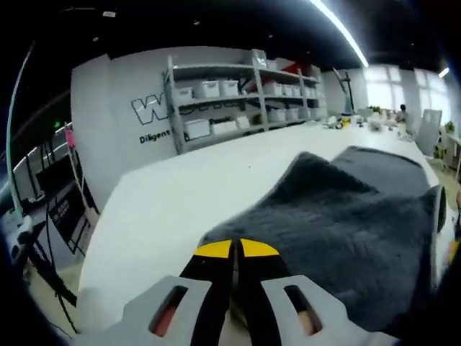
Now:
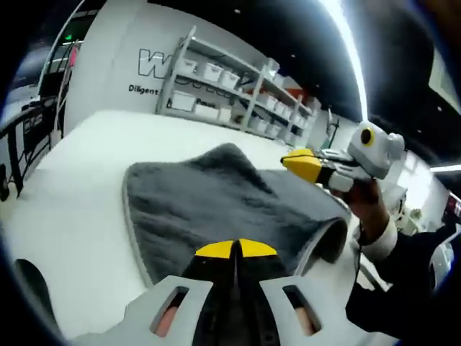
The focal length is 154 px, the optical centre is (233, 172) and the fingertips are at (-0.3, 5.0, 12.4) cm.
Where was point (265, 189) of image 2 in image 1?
[364, 188]
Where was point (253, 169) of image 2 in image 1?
[342, 170]
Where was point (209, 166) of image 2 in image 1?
[295, 193]
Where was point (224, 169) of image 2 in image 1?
[313, 188]
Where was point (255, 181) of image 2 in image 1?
[352, 185]
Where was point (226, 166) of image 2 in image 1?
[314, 184]
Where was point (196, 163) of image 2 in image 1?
[275, 197]
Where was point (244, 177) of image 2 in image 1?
[339, 187]
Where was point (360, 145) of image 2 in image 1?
out of view
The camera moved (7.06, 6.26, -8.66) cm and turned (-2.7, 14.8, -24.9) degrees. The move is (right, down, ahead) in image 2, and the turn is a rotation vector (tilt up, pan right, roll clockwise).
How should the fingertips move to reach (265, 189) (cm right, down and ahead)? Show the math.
Match in image 1: (364, 188)
Lens distortion: too large to triangulate
Estimated depth ≈ 32.3 cm
Right of the camera ≈ 6.9 cm
Down from the camera ≈ 3.5 cm
From the fingertips = (right, down, depth) - fingertips = (6.9, 3.5, 32.3) - (-0.3, 5.0, 12.4) = (7.2, -1.5, 19.9) cm
If I closed now, would that point be between the fingertips? no
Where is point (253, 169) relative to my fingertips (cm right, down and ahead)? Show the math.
Match in image 1: (342, 170)
Lens distortion: too large to triangulate
Estimated depth ≈ 33.4 cm
Right of the camera ≈ 4.4 cm
Down from the camera ≈ -0.8 cm
From the fingertips = (right, down, depth) - fingertips = (4.4, -0.8, 33.4) - (-0.3, 5.0, 12.4) = (4.7, -5.8, 21.0) cm
If I closed now, would that point be between the fingertips? no
